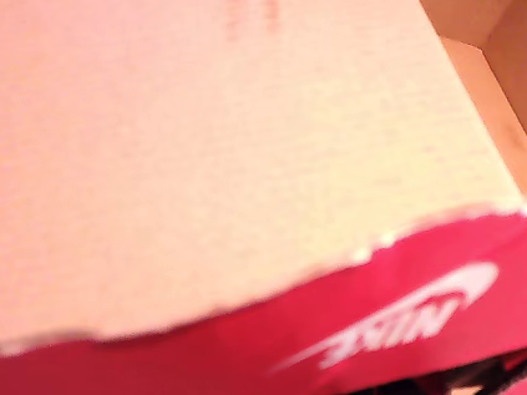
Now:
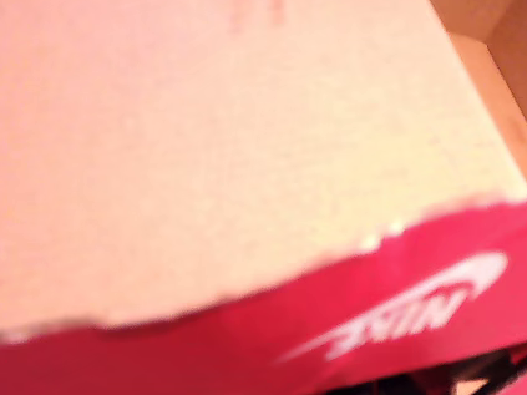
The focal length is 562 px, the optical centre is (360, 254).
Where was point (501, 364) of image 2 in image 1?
[495, 371]
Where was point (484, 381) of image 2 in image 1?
[478, 388]
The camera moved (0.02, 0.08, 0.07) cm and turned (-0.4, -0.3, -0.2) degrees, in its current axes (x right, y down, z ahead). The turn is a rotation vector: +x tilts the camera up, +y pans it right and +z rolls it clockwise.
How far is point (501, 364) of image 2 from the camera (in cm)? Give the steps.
Same point in image 1: (495, 371)
Lens distortion: small
Corrected for the turn = (495, 371) rotated by (0.4, 0.3, 0.2) degrees = (498, 368)
Shift in y = 368 − 364 = 4 px, too small to triangulate
Depth by eye ≈ 11.2 cm
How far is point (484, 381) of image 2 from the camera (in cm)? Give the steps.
Same point in image 1: (478, 388)
Lens distortion: small
Corrected for the turn = (478, 388) rotated by (0.4, 0.3, 0.2) degrees = (480, 384)
Shift in x = 480 − 484 = -4 px, too small to triangulate
Depth by eye ≈ 11.5 cm
